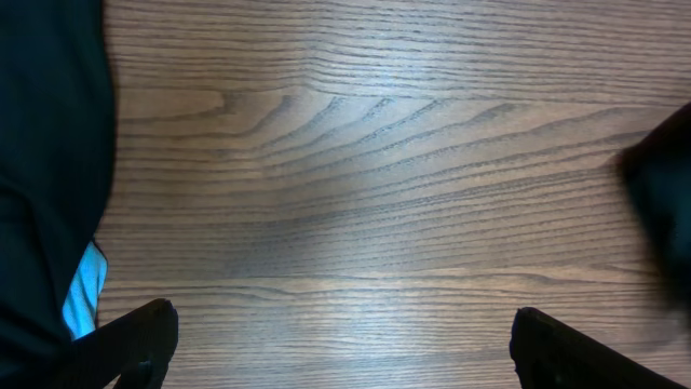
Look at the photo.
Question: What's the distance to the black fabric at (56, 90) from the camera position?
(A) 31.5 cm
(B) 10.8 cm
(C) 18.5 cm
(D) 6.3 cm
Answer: (C)

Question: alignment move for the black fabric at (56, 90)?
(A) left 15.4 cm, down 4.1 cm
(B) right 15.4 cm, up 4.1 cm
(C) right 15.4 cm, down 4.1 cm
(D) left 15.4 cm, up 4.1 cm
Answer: (D)

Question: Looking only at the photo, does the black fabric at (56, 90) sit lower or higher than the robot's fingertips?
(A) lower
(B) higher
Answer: (B)

